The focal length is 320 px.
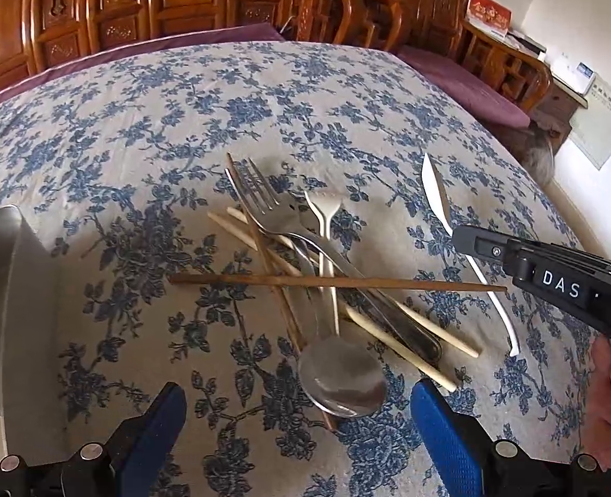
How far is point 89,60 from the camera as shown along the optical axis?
2.356 feet

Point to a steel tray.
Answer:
(13, 278)

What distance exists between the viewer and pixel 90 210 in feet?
0.673

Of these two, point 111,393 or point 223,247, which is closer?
point 111,393

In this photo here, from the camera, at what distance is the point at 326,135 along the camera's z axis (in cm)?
30.3

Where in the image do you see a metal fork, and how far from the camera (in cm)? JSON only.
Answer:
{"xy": [269, 205], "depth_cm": 22.4}

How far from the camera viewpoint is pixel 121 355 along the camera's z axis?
0.147m

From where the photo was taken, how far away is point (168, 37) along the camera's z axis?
82.8 centimetres

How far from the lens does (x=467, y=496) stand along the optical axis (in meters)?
0.057

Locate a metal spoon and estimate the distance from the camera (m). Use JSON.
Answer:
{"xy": [342, 377], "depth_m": 0.134}

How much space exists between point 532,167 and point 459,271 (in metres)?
1.567

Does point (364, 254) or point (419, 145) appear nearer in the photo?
point (364, 254)

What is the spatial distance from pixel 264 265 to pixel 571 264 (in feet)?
0.538

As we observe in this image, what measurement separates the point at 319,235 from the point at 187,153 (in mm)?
144

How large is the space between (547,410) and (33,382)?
31.8 cm

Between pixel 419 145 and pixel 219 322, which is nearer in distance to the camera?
pixel 219 322

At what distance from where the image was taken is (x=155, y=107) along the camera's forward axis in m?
0.307

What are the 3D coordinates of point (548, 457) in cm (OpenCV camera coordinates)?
(17.2, 13.5, 13.8)

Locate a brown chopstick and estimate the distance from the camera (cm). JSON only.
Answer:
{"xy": [337, 283], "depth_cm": 18.6}

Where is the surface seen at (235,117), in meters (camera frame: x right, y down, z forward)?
(-0.069, -0.135, 0.303)

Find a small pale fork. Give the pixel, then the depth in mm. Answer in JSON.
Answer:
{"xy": [325, 210], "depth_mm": 207}

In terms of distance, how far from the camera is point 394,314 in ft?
0.618
